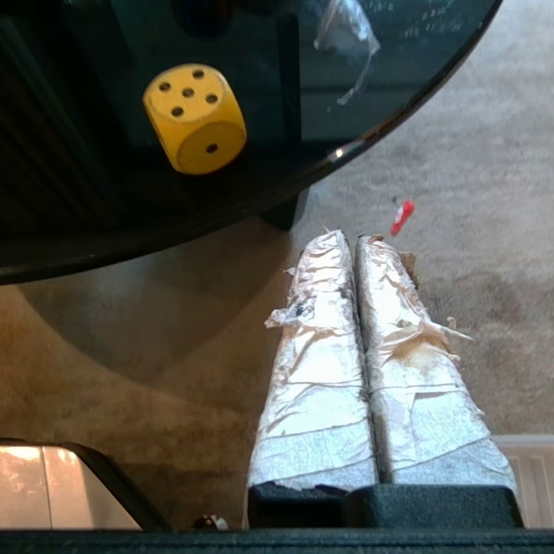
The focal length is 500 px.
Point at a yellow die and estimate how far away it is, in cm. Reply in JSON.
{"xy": [195, 118], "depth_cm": 29.2}
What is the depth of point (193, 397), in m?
0.710
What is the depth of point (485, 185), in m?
0.846
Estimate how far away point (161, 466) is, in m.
0.674
